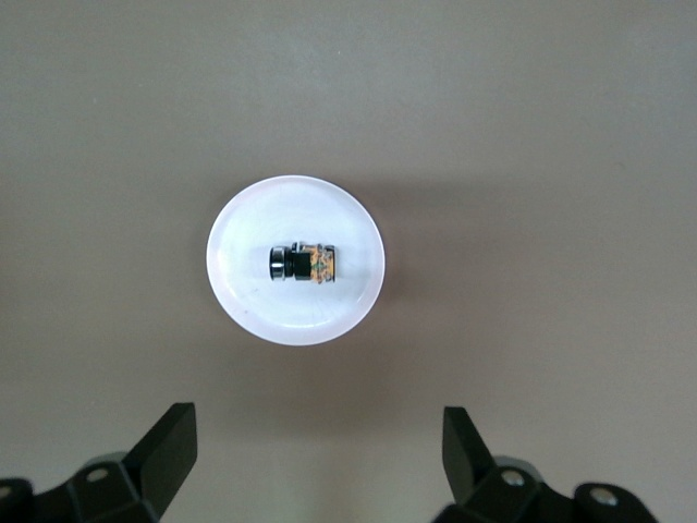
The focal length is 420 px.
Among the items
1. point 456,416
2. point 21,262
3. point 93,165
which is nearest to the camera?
point 456,416

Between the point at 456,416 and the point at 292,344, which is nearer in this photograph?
the point at 456,416

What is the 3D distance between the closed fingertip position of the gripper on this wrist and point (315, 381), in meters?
0.349

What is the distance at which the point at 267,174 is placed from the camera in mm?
430

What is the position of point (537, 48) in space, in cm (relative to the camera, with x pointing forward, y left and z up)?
(39.7, -17.7, 20.4)

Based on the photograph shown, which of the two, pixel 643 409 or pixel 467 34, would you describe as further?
pixel 643 409

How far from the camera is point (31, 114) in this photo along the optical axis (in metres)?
0.411

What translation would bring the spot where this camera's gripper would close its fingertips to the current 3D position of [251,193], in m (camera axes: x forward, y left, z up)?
(0.258, 0.089, 0.130)

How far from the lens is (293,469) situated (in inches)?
21.21

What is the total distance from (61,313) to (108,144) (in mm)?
202

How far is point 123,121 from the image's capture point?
0.413 meters

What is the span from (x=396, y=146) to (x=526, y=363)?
0.295 metres

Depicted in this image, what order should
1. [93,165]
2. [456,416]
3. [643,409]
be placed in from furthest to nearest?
1. [643,409]
2. [93,165]
3. [456,416]

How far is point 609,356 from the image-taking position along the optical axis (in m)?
0.495

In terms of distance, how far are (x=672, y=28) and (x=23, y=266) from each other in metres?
0.699

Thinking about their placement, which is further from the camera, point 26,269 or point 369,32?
point 26,269

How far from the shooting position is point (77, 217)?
0.441 meters

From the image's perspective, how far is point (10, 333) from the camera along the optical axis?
48.0 centimetres

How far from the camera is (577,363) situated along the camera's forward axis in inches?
19.55

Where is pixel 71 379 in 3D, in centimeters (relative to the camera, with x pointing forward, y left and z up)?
(49.8, 33.4, -13.9)

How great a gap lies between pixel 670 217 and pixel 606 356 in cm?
17.2

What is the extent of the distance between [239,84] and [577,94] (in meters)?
0.330

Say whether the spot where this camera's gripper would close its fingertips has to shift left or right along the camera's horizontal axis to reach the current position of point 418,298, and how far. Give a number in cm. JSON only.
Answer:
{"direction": "right", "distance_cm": 8.6}

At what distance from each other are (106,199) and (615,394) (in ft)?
2.053

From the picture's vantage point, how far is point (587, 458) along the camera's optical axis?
21.13 inches

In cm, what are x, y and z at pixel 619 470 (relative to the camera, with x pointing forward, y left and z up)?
(54.3, -34.8, -26.9)

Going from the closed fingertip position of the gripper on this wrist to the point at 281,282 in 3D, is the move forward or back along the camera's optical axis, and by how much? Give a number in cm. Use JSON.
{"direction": "forward", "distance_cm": 29.9}
